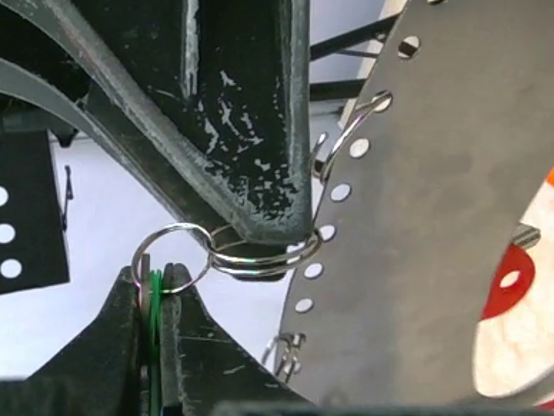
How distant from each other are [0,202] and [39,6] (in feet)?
1.696

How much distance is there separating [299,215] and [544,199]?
53.6 centimetres

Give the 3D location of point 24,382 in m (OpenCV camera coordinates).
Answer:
(-0.014, 0.010, 0.032)

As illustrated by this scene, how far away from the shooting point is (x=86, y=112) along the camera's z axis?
149mm

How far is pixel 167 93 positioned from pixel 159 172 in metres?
0.023

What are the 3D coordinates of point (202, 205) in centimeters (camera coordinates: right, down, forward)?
(-1.7, -0.1, 13.9)

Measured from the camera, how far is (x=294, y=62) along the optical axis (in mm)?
131

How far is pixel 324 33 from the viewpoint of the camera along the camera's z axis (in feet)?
3.023

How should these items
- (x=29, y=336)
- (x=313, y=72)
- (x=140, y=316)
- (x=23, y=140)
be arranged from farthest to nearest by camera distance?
(x=313, y=72) → (x=29, y=336) → (x=23, y=140) → (x=140, y=316)

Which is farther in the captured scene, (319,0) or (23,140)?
(319,0)

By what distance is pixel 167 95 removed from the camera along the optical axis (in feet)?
0.417

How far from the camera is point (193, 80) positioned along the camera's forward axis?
0.417 feet

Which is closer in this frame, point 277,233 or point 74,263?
point 277,233

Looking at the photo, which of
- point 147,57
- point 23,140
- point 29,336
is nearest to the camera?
point 147,57

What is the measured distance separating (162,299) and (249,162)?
0.032m

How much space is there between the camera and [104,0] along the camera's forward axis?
132 mm

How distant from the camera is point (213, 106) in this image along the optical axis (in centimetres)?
12.7

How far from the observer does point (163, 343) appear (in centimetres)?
9.7

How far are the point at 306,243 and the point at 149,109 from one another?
4.4 centimetres

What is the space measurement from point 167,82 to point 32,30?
0.057m

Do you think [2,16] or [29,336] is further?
[29,336]

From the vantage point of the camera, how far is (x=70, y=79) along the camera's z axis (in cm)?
15.4

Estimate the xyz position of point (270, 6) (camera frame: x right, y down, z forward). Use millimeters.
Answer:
(-2, -44, 138)
